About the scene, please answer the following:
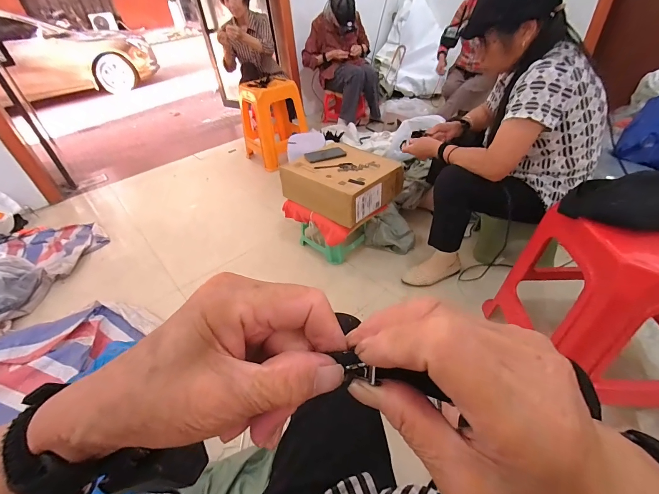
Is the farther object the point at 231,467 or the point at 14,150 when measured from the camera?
the point at 14,150

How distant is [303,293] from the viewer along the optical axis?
142 millimetres

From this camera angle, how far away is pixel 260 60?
225.5 centimetres

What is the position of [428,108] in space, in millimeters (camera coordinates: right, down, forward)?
(702, -975, 2196)

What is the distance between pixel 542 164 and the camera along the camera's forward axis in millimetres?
945

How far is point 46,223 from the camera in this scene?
1958 mm

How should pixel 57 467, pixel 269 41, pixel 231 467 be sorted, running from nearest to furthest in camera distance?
pixel 57 467
pixel 231 467
pixel 269 41

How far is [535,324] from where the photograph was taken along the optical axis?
1124 mm

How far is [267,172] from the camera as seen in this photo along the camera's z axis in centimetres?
209.2

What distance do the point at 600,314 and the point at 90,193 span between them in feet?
9.079

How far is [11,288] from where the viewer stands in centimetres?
126.9

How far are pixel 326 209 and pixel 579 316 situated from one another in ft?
2.662

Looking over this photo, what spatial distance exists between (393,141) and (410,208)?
39.2 cm

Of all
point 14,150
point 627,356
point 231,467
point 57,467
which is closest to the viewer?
point 57,467

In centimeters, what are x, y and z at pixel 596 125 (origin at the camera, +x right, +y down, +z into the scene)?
(74.2, -33.7, 86.6)

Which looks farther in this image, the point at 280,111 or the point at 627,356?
the point at 280,111

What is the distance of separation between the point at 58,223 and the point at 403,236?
85.28 inches

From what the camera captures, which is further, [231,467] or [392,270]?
[392,270]

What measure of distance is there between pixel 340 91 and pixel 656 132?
1981 mm

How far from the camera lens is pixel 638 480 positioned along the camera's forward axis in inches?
5.25

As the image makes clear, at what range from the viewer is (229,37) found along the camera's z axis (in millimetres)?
2052

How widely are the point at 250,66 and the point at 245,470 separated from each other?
2.566 meters

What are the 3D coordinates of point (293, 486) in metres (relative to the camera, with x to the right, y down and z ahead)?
(-0.048, 0.320, 0.417)
